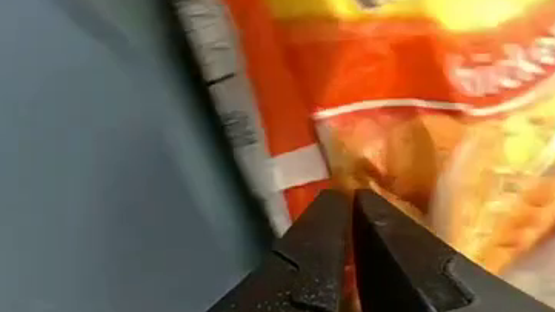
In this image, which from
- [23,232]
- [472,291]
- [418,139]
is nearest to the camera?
[472,291]

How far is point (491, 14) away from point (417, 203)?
5.1 centimetres

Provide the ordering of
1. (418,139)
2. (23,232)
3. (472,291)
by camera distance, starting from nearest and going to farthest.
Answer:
(472,291) → (418,139) → (23,232)

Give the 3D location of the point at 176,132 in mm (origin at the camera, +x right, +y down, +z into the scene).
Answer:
(-36, -8, 183)

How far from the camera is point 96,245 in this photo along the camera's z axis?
0.18 meters

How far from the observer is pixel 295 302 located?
0.207ft

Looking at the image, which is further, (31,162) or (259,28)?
(31,162)

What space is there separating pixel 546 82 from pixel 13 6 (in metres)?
0.17

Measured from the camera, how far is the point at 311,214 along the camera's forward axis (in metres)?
0.09

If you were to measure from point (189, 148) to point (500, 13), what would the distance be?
112 millimetres

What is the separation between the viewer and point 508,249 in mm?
115

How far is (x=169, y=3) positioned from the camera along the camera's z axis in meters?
0.18

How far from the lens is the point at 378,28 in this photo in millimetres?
113

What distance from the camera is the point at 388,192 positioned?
0.11 m

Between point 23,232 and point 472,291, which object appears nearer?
point 472,291

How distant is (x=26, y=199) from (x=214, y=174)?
0.06 m

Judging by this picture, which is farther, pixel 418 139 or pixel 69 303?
pixel 69 303

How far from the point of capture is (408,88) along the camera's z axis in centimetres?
11.2

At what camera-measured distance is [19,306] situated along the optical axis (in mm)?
178

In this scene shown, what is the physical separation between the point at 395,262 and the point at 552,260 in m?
0.08

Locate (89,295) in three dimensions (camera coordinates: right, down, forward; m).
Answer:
(-0.064, 0.048, 0.180)

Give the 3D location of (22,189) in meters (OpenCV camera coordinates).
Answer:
(-0.088, 0.011, 0.179)

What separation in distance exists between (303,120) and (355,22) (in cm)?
2.6
